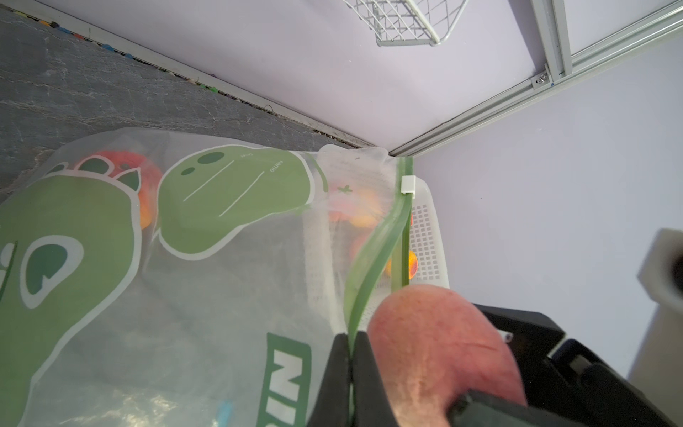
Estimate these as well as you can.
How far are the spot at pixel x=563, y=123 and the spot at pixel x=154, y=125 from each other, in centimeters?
70.1 cm
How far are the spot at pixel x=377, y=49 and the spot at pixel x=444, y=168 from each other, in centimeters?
35.3 cm
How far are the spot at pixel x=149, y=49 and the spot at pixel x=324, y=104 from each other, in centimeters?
28.1 cm
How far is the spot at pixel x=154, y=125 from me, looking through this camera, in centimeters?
30.1 cm
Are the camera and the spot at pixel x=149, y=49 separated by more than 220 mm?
yes
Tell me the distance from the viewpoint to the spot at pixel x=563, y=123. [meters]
0.476 m
